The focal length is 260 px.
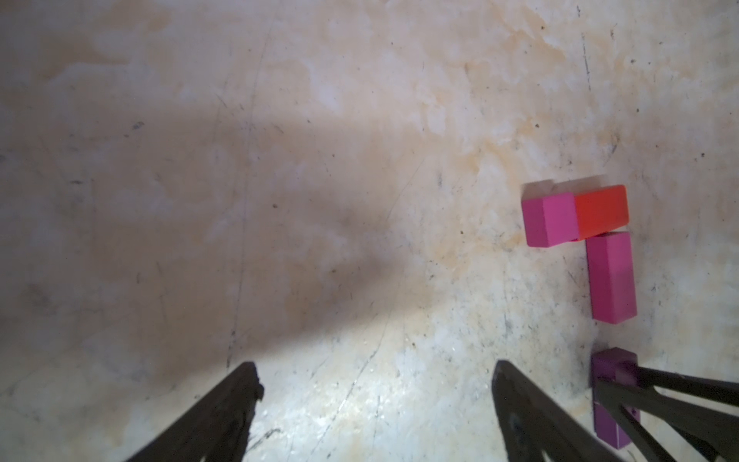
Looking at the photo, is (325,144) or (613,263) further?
(613,263)

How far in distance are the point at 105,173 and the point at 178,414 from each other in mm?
93

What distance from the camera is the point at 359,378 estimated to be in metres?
0.132

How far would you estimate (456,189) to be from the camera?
15.6 cm

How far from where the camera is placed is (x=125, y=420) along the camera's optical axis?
99 mm

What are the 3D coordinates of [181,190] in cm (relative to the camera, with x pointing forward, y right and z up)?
(10.7, -7.9, 1.5)

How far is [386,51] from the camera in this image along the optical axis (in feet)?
0.463

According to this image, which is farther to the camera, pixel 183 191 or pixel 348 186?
pixel 348 186

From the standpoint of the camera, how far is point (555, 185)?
0.187 metres

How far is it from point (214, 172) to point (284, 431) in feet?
0.372

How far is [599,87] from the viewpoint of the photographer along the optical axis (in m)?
0.207

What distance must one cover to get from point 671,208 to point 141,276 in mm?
399

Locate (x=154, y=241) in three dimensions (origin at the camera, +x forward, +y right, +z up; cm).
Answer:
(10.3, -8.7, -0.5)

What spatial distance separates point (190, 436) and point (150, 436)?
65mm

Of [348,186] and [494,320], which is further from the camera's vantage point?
[494,320]

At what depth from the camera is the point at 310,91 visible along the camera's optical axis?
12.6 centimetres

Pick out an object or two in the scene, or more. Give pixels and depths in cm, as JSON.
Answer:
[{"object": "red-orange block", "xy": [601, 210], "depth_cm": 18.2}, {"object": "magenta square", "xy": [549, 220], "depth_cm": 16.3}]

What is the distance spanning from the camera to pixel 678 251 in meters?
0.245
